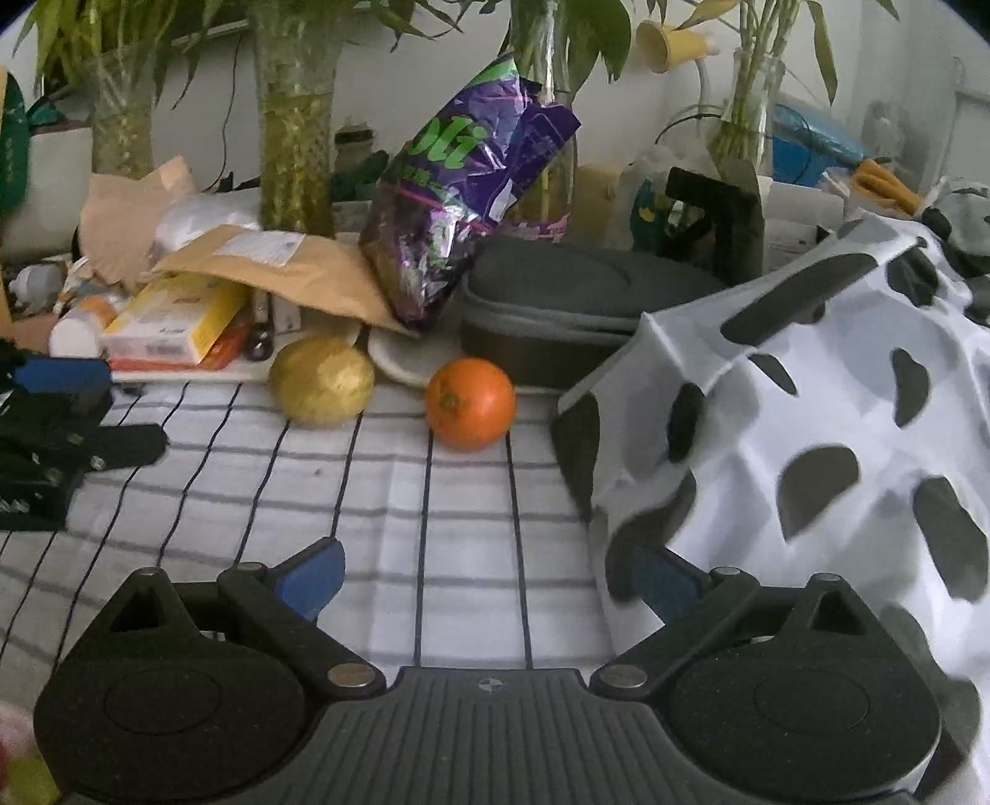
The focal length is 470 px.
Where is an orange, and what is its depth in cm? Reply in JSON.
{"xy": [471, 403], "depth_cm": 24.1}
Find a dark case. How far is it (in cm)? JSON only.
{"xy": [557, 310], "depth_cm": 25.6}
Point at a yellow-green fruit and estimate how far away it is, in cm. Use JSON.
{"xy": [322, 381], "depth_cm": 24.7}
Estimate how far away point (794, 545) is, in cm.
16.1
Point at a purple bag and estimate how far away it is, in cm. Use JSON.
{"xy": [464, 205], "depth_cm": 30.2}
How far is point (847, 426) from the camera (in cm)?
17.2
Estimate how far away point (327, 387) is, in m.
0.25
